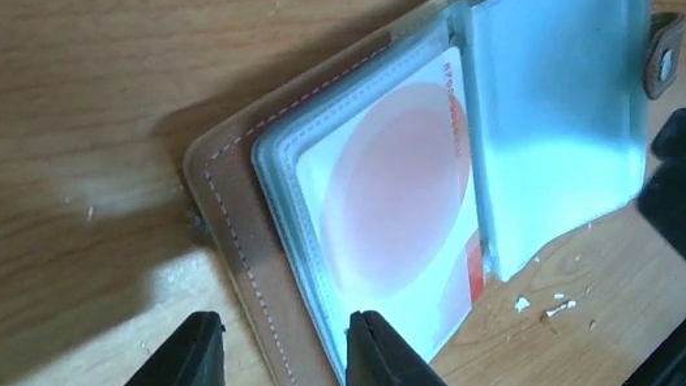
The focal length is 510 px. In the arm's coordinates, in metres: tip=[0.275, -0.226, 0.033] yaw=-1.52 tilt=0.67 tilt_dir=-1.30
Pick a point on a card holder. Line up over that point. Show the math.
Card holder: pixel (517, 82)
Spot straight below the gripper: (225, 295)
Gap right in the picture ≈ 0.086 m
Gap up in the picture ≈ 0.040 m
Picture right, in the arm's axes = (cos(yaw), sin(yaw)) = (cos(-1.52), sin(-1.52)) = (0.051, -0.999)
Picture up, in the arm's axes = (-sin(yaw), cos(yaw)) = (0.999, 0.051)
Move = gap right × picture right + gap up × picture up = 0.086 × (0.051, -0.999) + 0.040 × (0.999, 0.051) = (0.044, -0.084) m
Target = tip + move = (0.275, -0.226) + (0.044, -0.084) = (0.319, -0.310) m
Distance to move = √(0.044² + (-0.084)²) = 0.095 m
Lined up already (within 0.02 m)? 0.095 ≥ 0.02, so no
